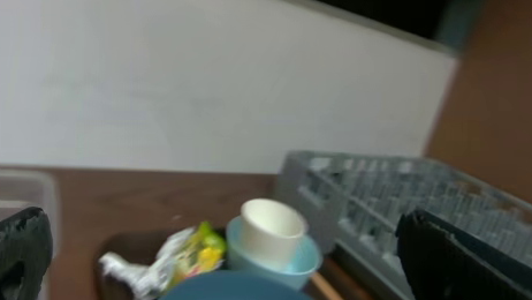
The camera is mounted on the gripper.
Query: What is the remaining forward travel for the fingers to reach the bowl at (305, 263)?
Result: 24.2cm
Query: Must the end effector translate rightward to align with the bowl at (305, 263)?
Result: Yep
